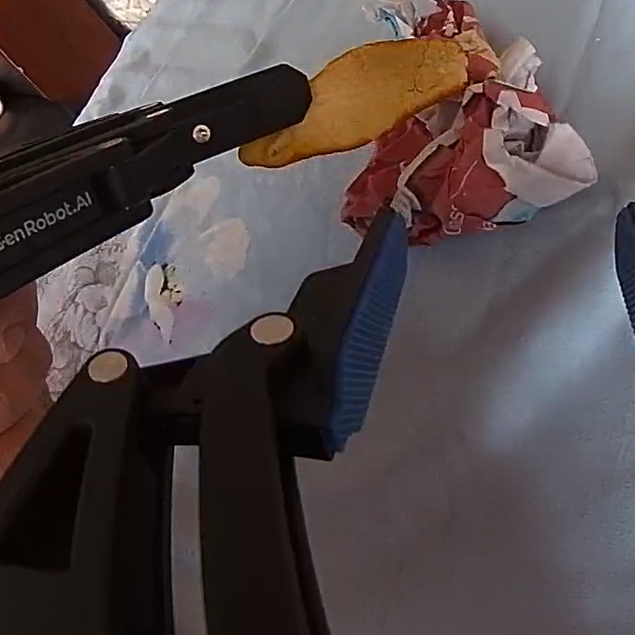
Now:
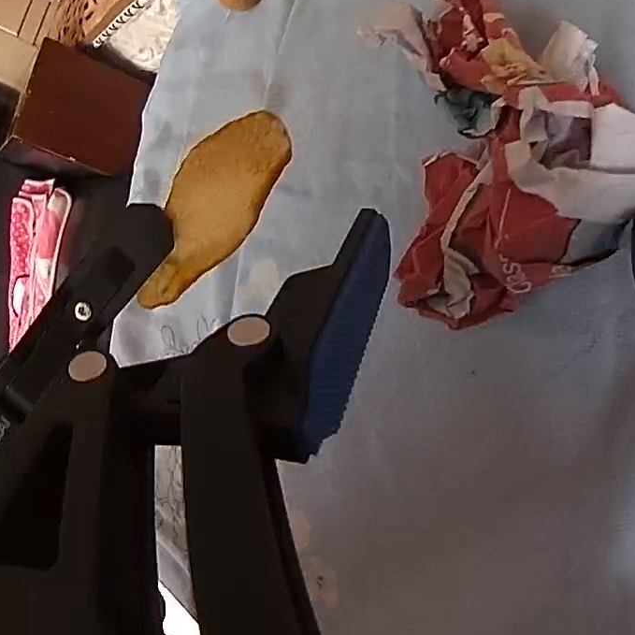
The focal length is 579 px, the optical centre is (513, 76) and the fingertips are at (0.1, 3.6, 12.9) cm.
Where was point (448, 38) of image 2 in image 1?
[431, 27]
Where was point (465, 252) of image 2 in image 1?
[416, 192]
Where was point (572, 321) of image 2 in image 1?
[472, 257]
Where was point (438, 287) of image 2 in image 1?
[379, 211]
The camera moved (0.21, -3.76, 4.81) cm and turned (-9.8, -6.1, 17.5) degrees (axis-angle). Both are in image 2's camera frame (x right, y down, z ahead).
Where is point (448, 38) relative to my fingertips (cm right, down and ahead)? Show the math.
Match in image 1: (431, 27)
Lens distortion: small
Corrected for the turn = (431, 27) rotated by (9.8, 6.1, -17.5) degrees = (465, -54)
Parallax in y = -54 - 38 = -92 px
Pixels from centre = -54 - 76 = -130 px
Depth = (focal length * move down - pixels from centre * move ahead) / parallax = (579 * (-3.76) - (-130) * 4.81) / (-92) = (-2177.04 - (-625.3)) / (-92) = -1551.74 / (-92) = 16.9 cm
Right of the camera = (x - centre x) * depth / focal length = (448 - 513) * 16.9 / 579 = -1.9 cm
Down from the camera = (y - centre y) * depth / focal length = (38 - 76) * 16.9 / 579 = -1.1 cm
From the fingertips = (right, down, depth) - fingertips = (-1.9, -1.1, 16.9) - (0.1, 3.6, 12.9) = (-2.0, -4.7, 4.0) cm
Between the fingers? no
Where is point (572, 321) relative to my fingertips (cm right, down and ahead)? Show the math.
Match in image 1: (472, 257)
Lens distortion: noticeable, but triangulation still works here
Corrected for the turn = (472, 257) rotated by (9.8, 6.1, -17.5) degrees = (573, 149)
Parallax in y = 149 - 321 = -172 px
Pixels from centre = 149 - 76 = 73 px
Depth = (focal length * move down - pixels from centre * move ahead) / parallax = (579 * (-3.76) - 73 * 4.81) / (-172) = (-2177.04 - 351.13) / (-172) = -2528.17 / (-172) = 14.7 cm
Right of the camera ~ 1.6 cm
Down from the camera ~ 6.7 cm
From the fingertips = (right, down, depth) - fingertips = (1.6, 6.7, 14.7) - (0.1, 3.6, 12.9) = (1.5, 3.1, 1.8) cm
Between the fingers? no
